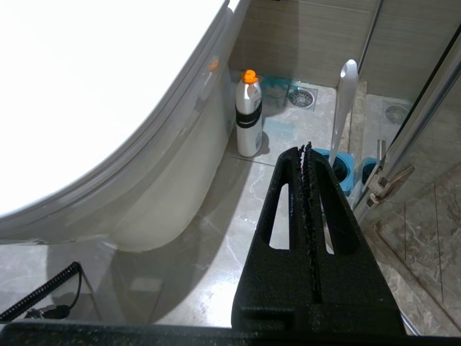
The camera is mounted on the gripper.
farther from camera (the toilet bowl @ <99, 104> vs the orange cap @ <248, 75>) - The orange cap
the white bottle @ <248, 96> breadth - 56 mm
